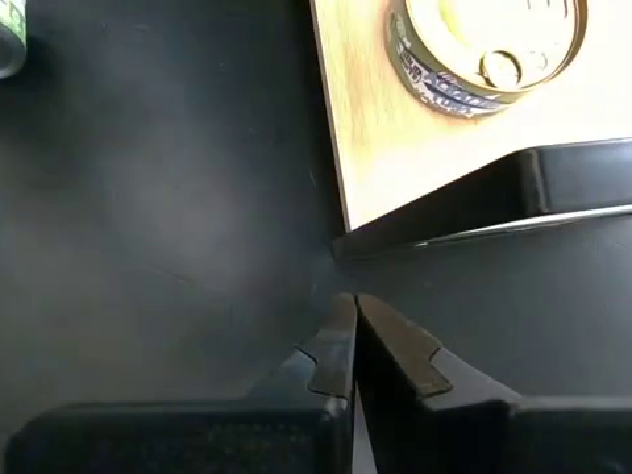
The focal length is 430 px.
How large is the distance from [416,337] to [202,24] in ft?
0.77

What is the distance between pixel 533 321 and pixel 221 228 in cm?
19.2

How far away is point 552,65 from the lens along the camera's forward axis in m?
0.19

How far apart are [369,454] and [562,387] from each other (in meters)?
0.12

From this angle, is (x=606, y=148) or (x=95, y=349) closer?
(x=606, y=148)

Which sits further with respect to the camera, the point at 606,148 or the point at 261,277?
the point at 261,277

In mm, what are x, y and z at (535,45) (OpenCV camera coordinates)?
(98, -85, 190)

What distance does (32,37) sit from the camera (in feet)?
0.77

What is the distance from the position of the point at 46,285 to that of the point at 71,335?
0.03 m

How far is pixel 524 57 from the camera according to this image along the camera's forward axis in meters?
0.19

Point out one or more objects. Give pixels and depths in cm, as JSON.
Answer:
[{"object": "gold-lidded tin", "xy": [489, 48], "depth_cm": 18.7}]

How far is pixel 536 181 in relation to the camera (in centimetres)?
6.5

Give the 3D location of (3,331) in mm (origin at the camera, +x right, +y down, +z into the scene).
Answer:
(-159, 48, 217)

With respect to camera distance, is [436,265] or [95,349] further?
[436,265]

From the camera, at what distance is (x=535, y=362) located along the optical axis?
0.25 metres

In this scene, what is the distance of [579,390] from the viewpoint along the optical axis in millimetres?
255

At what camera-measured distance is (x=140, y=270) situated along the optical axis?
22.9 centimetres

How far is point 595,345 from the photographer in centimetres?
25.9
